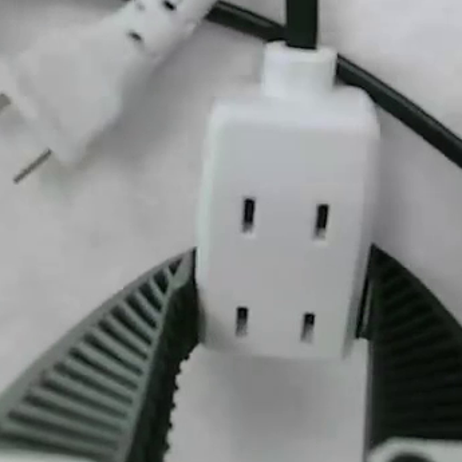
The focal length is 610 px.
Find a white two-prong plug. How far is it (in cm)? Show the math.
Location: (71, 86)
Opposite edges: (62, 32), (132, 100)
Apparent size = √((132 − 62)² + (100 − 32)²) = 98 px
Real size ≈ 1.6 cm
Distance from the camera = focal length × real size ÷ apparent size = 610 × 1.6 ÷ 98 = 10.0 cm
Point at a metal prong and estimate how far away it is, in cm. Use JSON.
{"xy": [42, 160], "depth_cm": 11.3}
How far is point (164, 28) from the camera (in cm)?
10.1
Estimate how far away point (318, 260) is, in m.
0.105
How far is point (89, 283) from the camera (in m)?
0.124
